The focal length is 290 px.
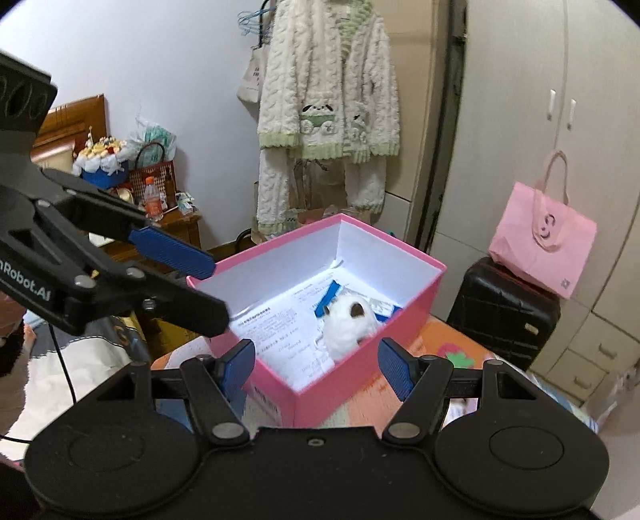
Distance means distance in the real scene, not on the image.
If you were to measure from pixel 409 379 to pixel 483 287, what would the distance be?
2.829ft

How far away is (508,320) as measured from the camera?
2.525 feet

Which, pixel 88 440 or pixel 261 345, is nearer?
pixel 88 440

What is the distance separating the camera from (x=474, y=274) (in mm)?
845

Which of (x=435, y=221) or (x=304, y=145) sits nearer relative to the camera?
(x=304, y=145)

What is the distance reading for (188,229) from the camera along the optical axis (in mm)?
1096

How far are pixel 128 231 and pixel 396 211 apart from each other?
1.283m

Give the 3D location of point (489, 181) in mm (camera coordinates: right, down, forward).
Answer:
(594, -330, 855)

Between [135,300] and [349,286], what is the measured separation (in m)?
0.435

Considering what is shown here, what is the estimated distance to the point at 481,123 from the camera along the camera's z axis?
0.784 meters

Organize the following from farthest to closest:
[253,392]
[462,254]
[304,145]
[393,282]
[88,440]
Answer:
[462,254] → [304,145] → [393,282] → [253,392] → [88,440]

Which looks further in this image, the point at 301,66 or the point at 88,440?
the point at 301,66

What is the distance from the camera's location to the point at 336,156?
95.9 centimetres

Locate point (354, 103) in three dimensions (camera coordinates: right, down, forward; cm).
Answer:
(14.1, -62.9, 93.6)

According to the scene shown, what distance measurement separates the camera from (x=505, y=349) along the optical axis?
79.7cm

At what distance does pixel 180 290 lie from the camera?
0.381ft

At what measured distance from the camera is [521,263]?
0.747 m

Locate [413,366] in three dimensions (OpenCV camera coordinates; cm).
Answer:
(3.6, 3.3, 10.3)

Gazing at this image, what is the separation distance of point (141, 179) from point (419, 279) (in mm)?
1176

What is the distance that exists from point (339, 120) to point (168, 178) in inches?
27.84

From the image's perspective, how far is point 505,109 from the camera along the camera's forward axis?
2.296ft

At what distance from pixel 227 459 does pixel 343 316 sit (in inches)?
12.34

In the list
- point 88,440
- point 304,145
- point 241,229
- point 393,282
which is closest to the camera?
point 88,440
